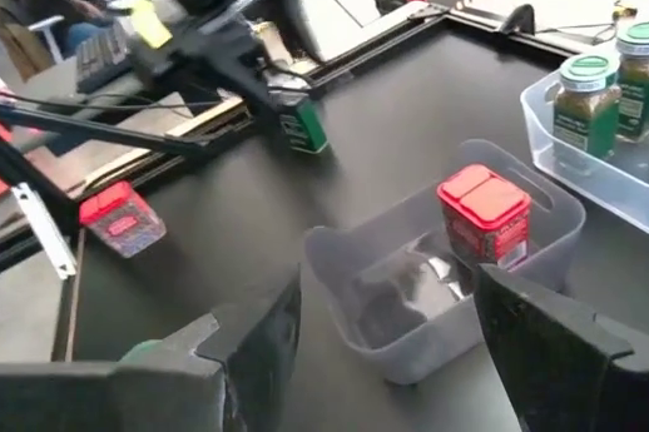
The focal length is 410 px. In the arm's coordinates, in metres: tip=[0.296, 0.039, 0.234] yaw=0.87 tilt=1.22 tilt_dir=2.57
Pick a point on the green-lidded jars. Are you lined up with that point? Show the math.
Green-lidded jars: pixel (642, 93)
Going straight down, the gripper lands: below the picture
Error right in the picture ≈ 0.218 m
Error up in the picture ≈ 0.289 m
Picture right, in the arm's axes = (cos(yaw), sin(yaw)) = (cos(0.87), sin(0.87)) = (0.645, 0.764)
Picture up, in the arm's axes = (-sin(yaw), cos(yaw)) = (-0.764, 0.645)
Move = error right × picture right + error up × picture up = 0.218 × (0.645, 0.764) + 0.289 × (-0.764, 0.645) = (-0.080, 0.353) m
Goal = tip + move = (0.296, 0.039) + (-0.080, 0.353) = (0.216, 0.392) m
Distance to move = √((-0.080)² + 0.353²) = 0.362 m
Lined up (within 0.02 m)? 0.362 ≥ 0.02, so no
